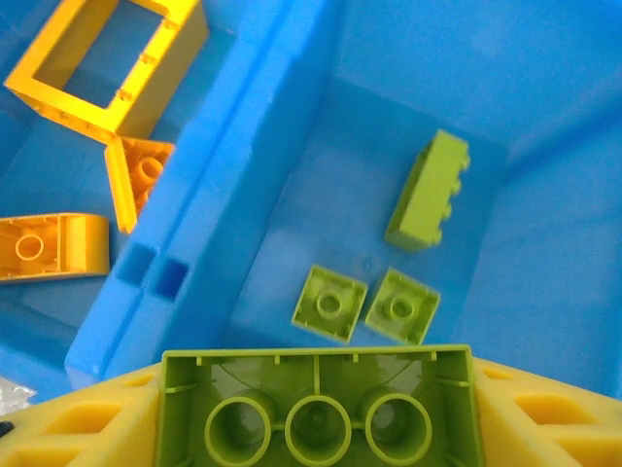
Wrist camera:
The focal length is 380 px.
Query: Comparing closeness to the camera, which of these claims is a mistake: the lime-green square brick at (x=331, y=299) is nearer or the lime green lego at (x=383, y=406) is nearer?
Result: the lime-green square brick is nearer
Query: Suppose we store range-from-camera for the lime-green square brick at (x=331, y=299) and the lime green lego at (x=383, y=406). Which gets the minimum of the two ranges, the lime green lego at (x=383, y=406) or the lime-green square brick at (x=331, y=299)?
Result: the lime green lego
